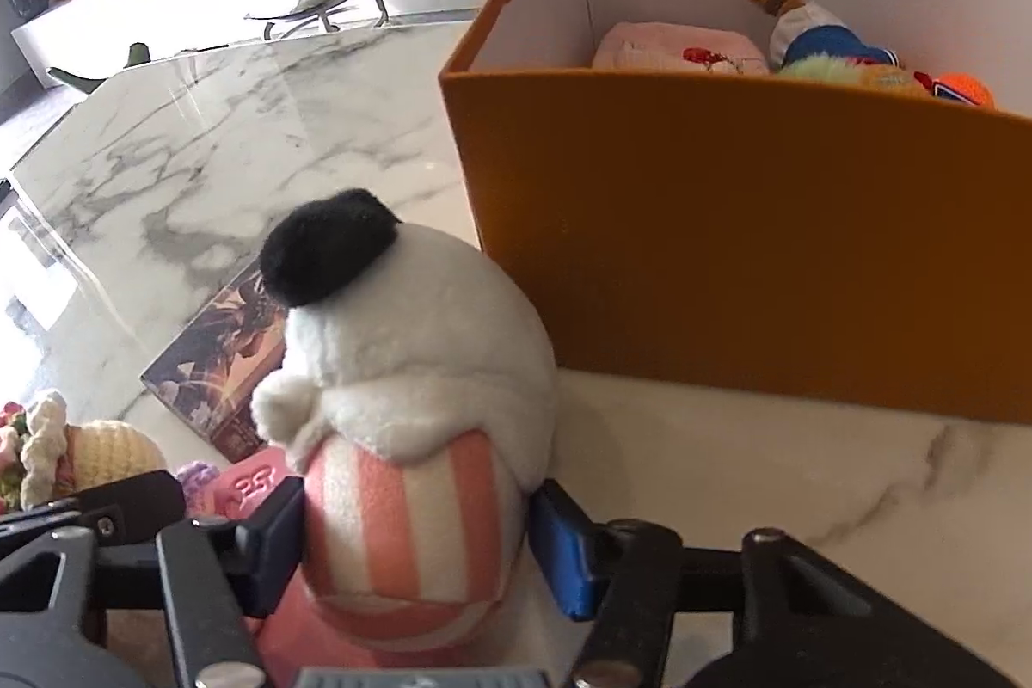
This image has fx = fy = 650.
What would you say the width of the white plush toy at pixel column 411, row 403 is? approximately 6.4 centimetres
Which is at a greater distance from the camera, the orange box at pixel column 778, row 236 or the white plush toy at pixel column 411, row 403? the orange box
